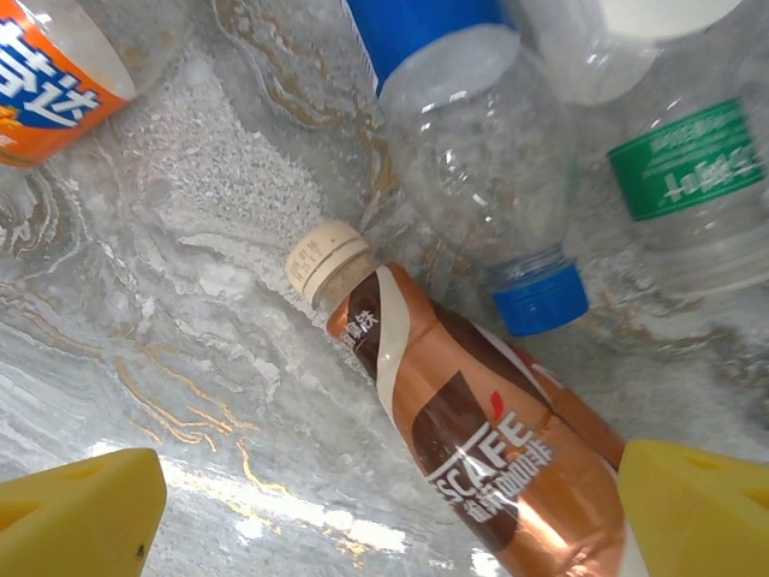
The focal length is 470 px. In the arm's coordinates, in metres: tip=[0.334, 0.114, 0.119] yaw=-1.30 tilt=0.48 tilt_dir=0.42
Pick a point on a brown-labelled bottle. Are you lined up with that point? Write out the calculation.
Brown-labelled bottle: at (508, 445)
Where the gripper would land: (405, 404)
Offset right in the image ≈ 0.030 m
Offset up in the image ≈ -0.010 m
Image right, in the arm's axes = (cos(yaw), sin(yaw)) = (cos(-1.30), sin(-1.30)) = (0.267, -0.964)
Image up, in the arm's axes = (-sin(yaw), cos(yaw)) = (0.964, 0.267)
Move = offset right × image right + offset up × image up = 0.030 × (0.267, -0.964) + (-0.010) × (0.964, 0.267) = (-0.002, -0.032) m
Target = tip + move = (0.334, 0.114) + (-0.002, -0.032) = (0.332, 0.082) m
Length of the move = √((-0.002)² + (-0.032)²) = 0.032 m
Lined up (within 0.02 m)? 0.032 ≥ 0.02, so no
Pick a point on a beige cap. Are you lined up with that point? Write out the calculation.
Beige cap: at (334, 243)
Where the gripper would land: (405, 404)
Offset right in the image ≈ -0.025 m
Offset up in the image ≈ 0.055 m
Image right, in the arm's axes = (cos(yaw), sin(yaw)) = (cos(-1.30), sin(-1.30)) = (0.267, -0.964)
Image up, in the arm's axes = (-sin(yaw), cos(yaw)) = (0.964, 0.267)
Move = offset right × image right + offset up × image up = -0.025 × (0.267, -0.964) + 0.055 × (0.964, 0.267) = (0.046, 0.039) m
Target = tip + move = (0.334, 0.114) + (0.046, 0.039) = (0.380, 0.153) m
Length of the move = √(0.046² + 0.039²) = 0.060 m
Lined up (within 0.02 m)? 0.060 ≥ 0.02, so no
